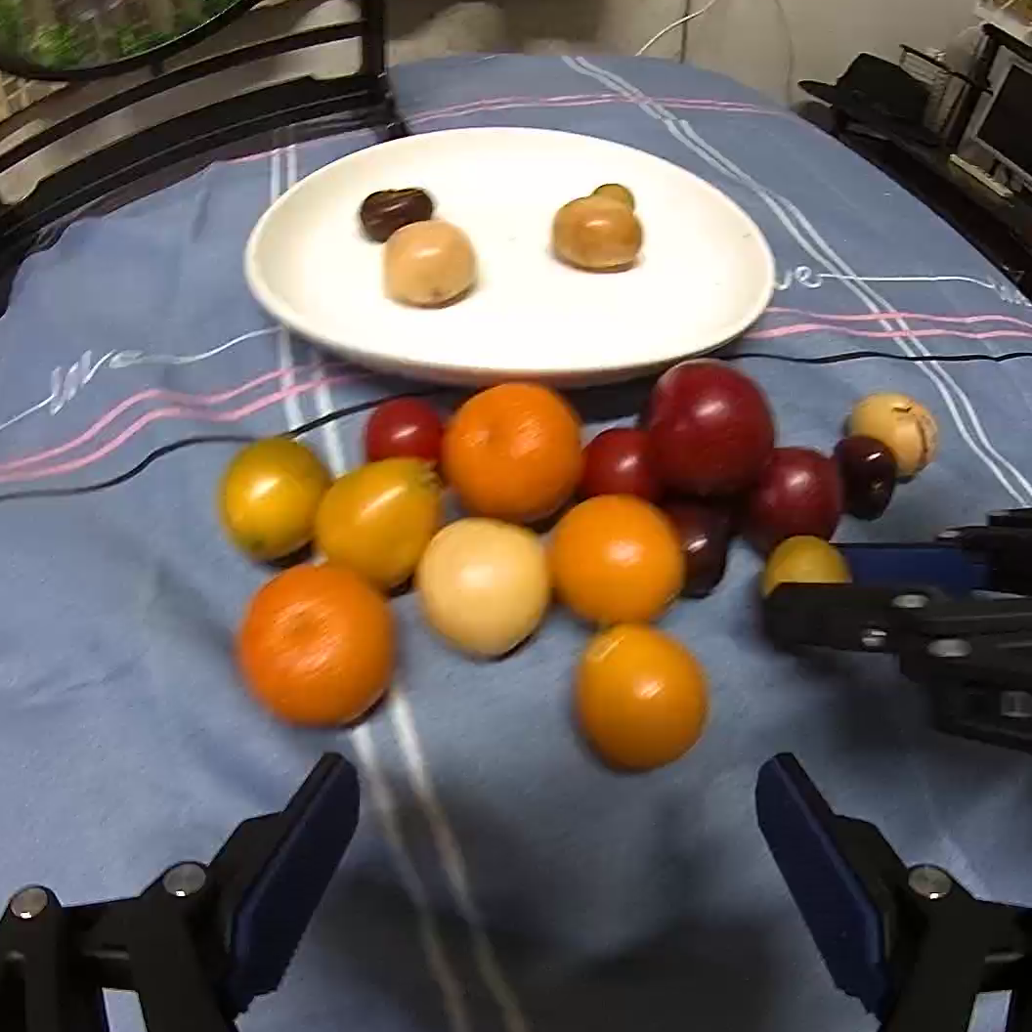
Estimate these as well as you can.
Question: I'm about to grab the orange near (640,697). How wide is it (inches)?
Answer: 1.4 inches

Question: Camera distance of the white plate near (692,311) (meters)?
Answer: 0.254 meters

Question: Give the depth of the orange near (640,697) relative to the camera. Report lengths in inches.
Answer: 5.8 inches

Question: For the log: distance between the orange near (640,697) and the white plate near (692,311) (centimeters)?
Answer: 19.5 centimeters

